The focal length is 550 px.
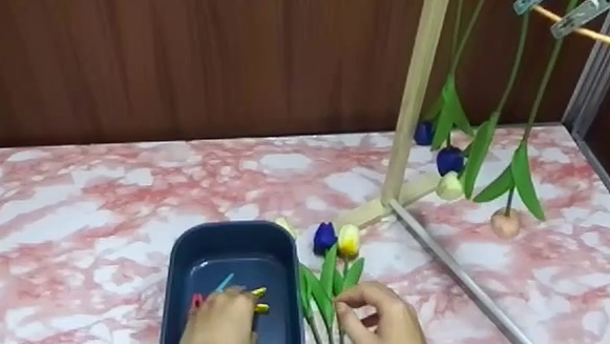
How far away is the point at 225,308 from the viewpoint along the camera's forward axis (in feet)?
2.04

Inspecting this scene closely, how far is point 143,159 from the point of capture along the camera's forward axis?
93.7cm

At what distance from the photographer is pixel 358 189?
90.0 cm

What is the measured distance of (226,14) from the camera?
836 millimetres

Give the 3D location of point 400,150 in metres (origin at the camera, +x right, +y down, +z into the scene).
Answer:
(0.133, -0.031, 0.772)

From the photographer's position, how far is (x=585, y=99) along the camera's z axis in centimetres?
102.3

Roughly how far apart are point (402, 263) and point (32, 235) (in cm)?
53.9

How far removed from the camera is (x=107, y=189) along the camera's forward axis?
88.7 cm

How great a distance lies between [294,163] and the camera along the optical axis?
0.94 metres

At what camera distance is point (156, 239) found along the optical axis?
0.82 meters

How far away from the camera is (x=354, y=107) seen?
1.00 metres

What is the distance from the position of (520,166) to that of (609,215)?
15.17 inches

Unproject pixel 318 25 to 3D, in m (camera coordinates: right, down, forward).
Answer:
(0.022, -0.234, 0.864)

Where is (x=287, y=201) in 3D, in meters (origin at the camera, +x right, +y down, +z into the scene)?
(-0.027, 0.045, 0.883)
